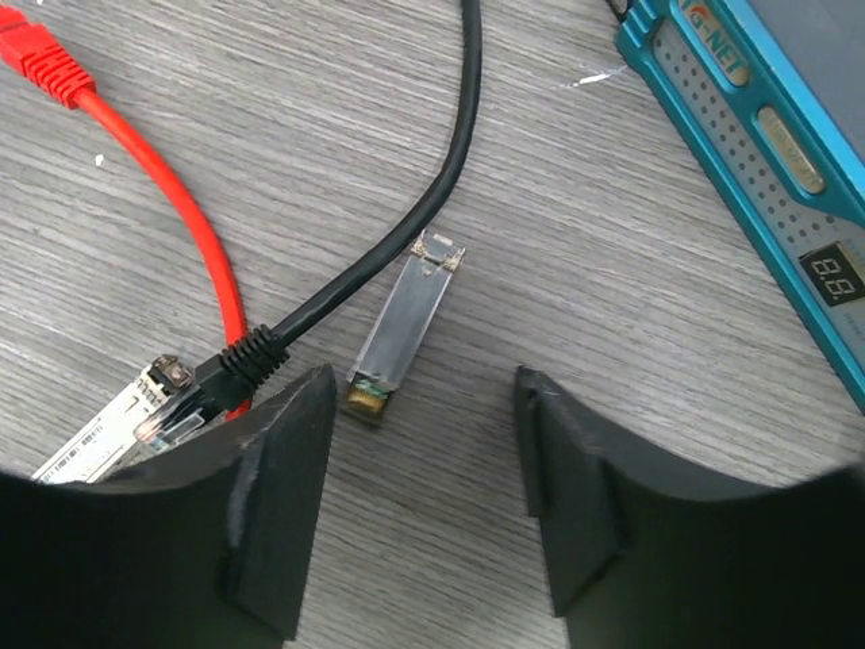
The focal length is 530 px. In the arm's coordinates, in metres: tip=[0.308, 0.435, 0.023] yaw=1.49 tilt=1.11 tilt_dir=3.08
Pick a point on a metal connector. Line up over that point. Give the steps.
Metal connector: at (383, 364)
Going straight down, the gripper lands at: (425, 389)
Error right in the picture ~ -0.012 m
Error up in the picture ~ 0.007 m
Picture right, in the arm's axes = (cos(yaw), sin(yaw)) = (cos(1.49), sin(1.49)) = (0.081, 0.997)
Picture up, in the arm's axes = (-sin(yaw), cos(yaw)) = (-0.997, 0.081)
Move = error right * picture right + error up * picture up = -0.012 * (0.081, 0.997) + 0.007 * (-0.997, 0.081) = (-0.008, -0.011) m
Goal = tip + move = (0.308, 0.435) + (-0.008, -0.011) = (0.300, 0.424) m
Distance to move = sqrt((-0.008)**2 + (-0.011)**2) = 0.014 m
Already lined up (within 0.02 m)? 0.014 < 0.02, so yes
